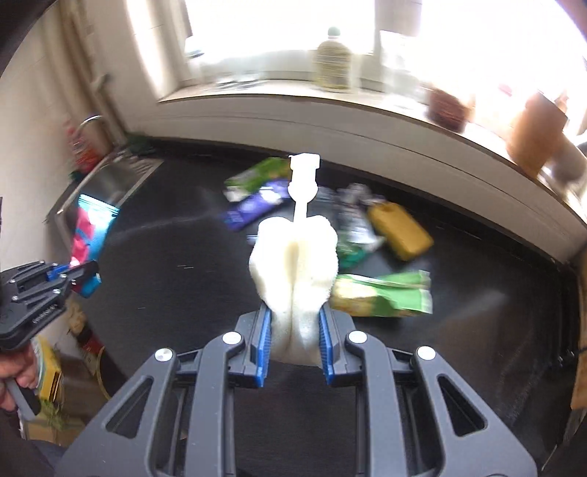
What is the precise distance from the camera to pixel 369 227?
355 mm

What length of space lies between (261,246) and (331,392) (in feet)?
0.76

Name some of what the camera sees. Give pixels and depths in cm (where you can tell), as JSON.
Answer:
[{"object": "white plastic stem", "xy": [303, 186]}, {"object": "pink wrapper", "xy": [90, 228]}, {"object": "crushed carton", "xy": [382, 294], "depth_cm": 26.3}, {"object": "blurred bottle", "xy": [332, 61], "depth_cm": 27.2}]

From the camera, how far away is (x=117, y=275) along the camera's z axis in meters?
0.36

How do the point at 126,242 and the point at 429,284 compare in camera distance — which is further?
the point at 126,242

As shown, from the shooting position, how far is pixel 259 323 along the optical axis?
8.8cm

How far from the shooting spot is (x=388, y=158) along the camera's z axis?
34.3cm

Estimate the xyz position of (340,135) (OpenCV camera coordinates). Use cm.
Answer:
(7.9, -18.3, 35.6)

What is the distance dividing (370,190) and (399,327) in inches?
9.80

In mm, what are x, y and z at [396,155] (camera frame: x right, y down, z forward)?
(169, -143, 332)

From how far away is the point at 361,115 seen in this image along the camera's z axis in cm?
30.6

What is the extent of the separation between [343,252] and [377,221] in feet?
0.26

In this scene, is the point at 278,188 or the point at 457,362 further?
the point at 278,188

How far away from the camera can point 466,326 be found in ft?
0.84

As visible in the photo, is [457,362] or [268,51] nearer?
[457,362]

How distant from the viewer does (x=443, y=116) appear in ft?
0.80

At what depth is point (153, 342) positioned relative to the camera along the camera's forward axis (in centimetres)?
28.3

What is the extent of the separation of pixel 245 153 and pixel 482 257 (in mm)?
546
